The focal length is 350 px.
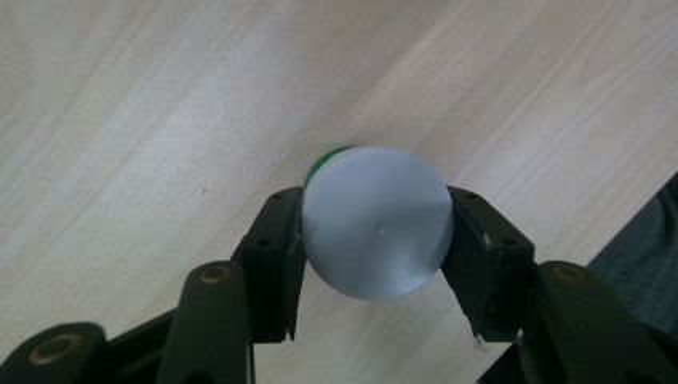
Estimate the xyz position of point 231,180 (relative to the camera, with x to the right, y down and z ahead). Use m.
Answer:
(-0.045, -0.005, 0.144)

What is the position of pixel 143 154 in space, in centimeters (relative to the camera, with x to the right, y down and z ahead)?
(-7.8, -1.5, 13.7)

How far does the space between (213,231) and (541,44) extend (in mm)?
166

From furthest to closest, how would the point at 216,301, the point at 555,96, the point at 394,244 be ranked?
the point at 555,96 > the point at 394,244 > the point at 216,301

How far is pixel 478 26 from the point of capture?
0.148m

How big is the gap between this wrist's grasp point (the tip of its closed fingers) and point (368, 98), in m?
0.058

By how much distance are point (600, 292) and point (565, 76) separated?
0.132 metres

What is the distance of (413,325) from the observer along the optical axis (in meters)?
0.169

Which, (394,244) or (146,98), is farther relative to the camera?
(146,98)

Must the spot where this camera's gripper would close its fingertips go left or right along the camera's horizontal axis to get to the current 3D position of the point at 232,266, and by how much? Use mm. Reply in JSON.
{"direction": "left", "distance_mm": 31}

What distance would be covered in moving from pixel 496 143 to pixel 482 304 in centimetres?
10.4

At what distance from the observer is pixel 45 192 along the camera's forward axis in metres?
0.134

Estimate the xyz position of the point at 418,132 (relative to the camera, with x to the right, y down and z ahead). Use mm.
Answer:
(35, -26, 152)

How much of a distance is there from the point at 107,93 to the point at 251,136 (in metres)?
0.056

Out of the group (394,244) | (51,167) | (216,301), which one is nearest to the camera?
(216,301)

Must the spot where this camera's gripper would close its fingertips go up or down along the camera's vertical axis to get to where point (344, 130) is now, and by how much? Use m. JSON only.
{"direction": "up", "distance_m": 0.034}

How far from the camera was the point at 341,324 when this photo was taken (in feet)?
0.535

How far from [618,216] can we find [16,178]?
26.8 centimetres

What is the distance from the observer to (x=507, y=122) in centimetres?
15.8

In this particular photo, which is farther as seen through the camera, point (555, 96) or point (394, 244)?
point (555, 96)

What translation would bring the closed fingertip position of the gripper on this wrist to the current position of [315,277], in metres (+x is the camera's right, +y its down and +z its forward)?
(-0.020, 0.031, 0.044)

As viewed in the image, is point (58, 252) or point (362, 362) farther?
point (362, 362)

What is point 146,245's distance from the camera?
143 mm

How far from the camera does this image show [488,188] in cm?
16.2

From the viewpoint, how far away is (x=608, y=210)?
0.566 ft

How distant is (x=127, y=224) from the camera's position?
14.1 cm

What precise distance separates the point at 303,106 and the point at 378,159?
66 mm
